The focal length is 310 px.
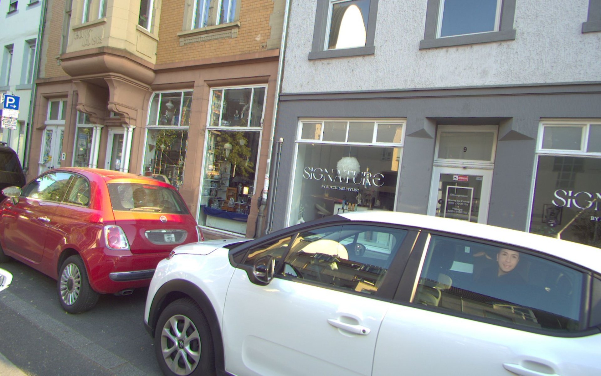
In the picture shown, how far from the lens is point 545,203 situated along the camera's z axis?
8.98 metres

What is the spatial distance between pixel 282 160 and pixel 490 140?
4154mm

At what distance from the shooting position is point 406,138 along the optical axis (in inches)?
228

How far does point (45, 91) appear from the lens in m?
12.4

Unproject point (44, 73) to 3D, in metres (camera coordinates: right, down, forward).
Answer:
(-10.38, -4.76, 12.46)

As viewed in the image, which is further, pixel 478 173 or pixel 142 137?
pixel 142 137

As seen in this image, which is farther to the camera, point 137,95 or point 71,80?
point 71,80

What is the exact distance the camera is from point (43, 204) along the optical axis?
3.79 metres

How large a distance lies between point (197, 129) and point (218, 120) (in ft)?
2.25

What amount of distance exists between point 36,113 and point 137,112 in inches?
268

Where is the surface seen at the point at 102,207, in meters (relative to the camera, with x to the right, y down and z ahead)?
(-2.19, 0.12, 3.39)

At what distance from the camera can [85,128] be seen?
38.6 feet

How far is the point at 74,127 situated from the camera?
1143 cm

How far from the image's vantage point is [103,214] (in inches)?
132

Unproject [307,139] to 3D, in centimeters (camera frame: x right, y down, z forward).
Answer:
(13, -121, 688)

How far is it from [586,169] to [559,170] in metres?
0.65

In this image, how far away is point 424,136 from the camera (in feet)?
18.8

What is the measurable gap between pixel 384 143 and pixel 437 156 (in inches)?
42.2

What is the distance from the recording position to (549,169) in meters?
8.70

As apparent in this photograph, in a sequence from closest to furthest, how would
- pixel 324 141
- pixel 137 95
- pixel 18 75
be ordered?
1. pixel 324 141
2. pixel 137 95
3. pixel 18 75

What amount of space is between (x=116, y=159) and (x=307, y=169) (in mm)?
6969

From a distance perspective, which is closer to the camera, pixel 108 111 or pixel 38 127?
pixel 108 111

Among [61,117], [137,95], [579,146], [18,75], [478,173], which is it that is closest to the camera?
[579,146]
